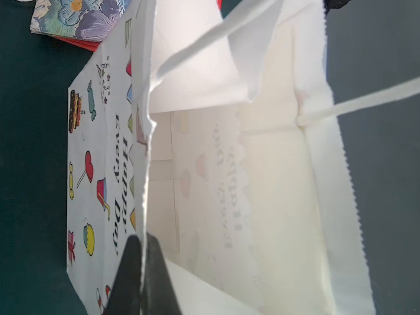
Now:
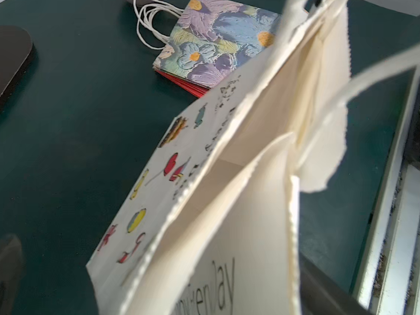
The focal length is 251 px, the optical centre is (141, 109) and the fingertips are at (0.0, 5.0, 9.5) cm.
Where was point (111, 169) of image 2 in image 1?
[27, 168]
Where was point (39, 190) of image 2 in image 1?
out of view
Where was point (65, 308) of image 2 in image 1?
[36, 305]
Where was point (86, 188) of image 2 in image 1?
[8, 200]
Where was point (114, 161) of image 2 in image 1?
[27, 158]
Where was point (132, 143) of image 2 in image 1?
[39, 130]
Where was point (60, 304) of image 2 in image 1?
[30, 305]
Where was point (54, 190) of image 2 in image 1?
out of view
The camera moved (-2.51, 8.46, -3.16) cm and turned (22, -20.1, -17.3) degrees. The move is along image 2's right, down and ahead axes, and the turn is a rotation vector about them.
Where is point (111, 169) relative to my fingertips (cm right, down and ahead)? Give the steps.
Match in image 1: (27, 168)
Lens distortion: small
Corrected for the turn = (27, 168) rotated by (-22, 20.1, 17.3) degrees = (85, 244)
Parallax in y = 244 - 169 = 75 px
Pixels from centre = 244 - 109 = 135 px
Depth = (focal length * move down - pixels from centre * move ahead) / parallax = (251 * 8.46 - 135 * (-3.16)) / 75 = (2123.46 - (-426.6)) / 75 = 2550.06 / 75 = 34.0 cm
Right of the camera ≈ -4.1 cm
Down from the camera ≈ 7.7 cm
Offset = (right, down, depth) - fingertips = (-4.1, 7.7, 34.0) - (0.0, 5.0, 9.5) = (-4.1, 2.7, 24.5) cm
Would the fingertips close on that exact spot? no
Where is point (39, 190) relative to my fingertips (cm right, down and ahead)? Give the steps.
Match in image 1: out of view, so can't triangulate
Depth by eye ≈ 32.4 cm
Right of the camera ≈ -13.2 cm
Down from the camera ≈ 9.8 cm
Offset = (right, down, depth) - fingertips = (-13.2, 9.8, 32.4) - (0.0, 5.0, 9.5) = (-13.2, 4.8, 22.9) cm
Would the fingertips close on that exact spot? no
